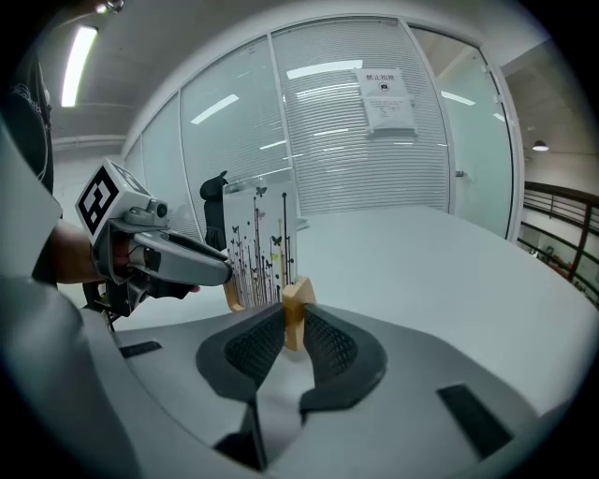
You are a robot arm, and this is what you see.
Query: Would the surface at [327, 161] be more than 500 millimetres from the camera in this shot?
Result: Yes.
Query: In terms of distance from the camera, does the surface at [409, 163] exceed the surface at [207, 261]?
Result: Yes.
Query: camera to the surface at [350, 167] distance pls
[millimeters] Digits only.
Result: 816
